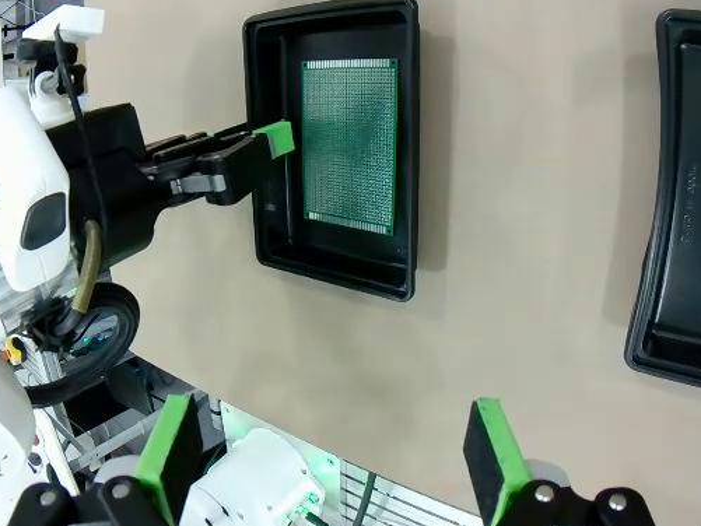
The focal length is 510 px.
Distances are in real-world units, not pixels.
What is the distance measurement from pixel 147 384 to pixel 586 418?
7.036ft

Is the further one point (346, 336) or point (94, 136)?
point (346, 336)

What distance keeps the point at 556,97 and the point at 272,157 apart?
0.176 metres

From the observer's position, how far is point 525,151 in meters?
0.279

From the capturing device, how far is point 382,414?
40.1cm

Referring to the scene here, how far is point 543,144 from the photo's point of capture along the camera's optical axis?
271 millimetres

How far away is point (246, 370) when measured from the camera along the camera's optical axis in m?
0.487

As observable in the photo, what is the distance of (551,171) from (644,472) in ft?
0.697

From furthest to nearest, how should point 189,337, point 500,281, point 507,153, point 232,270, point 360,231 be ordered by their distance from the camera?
point 189,337, point 232,270, point 360,231, point 500,281, point 507,153

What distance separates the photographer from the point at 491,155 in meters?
0.292

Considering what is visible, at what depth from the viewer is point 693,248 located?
0.232 m

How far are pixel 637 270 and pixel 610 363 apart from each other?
0.204 feet

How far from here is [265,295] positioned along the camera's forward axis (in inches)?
17.31

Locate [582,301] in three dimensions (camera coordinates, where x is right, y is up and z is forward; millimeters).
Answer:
(142, -23, 283)

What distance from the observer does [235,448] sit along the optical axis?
27.78 inches

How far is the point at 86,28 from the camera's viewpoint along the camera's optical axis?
20.2 cm

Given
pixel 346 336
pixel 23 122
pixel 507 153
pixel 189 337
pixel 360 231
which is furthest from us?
pixel 189 337

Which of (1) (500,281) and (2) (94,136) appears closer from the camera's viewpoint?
(2) (94,136)

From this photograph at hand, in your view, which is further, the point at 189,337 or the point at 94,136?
the point at 189,337

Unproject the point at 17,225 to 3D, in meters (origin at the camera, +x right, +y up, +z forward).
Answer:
(-0.138, 0.016, 0.175)

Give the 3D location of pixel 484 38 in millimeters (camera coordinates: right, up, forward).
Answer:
(81, 133, 271)

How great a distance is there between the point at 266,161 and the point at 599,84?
19.7cm
